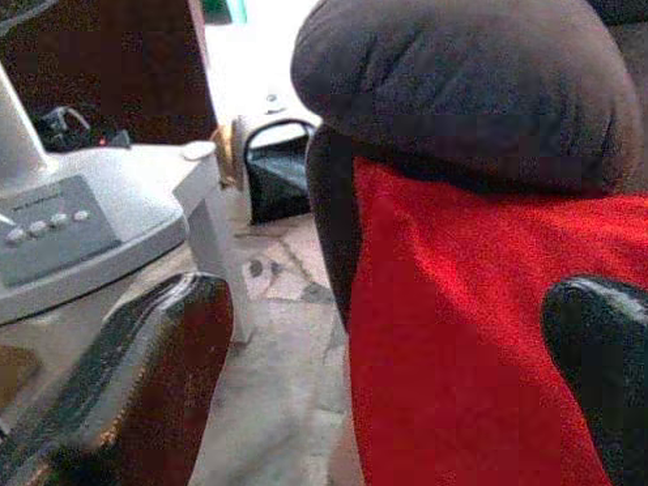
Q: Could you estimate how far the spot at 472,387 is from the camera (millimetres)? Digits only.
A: 299
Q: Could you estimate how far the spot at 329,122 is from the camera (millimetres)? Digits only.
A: 368
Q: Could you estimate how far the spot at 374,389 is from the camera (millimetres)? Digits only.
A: 354
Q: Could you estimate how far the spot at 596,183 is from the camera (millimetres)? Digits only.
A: 335
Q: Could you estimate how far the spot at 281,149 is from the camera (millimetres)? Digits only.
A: 1048
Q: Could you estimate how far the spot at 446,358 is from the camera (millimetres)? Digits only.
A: 310
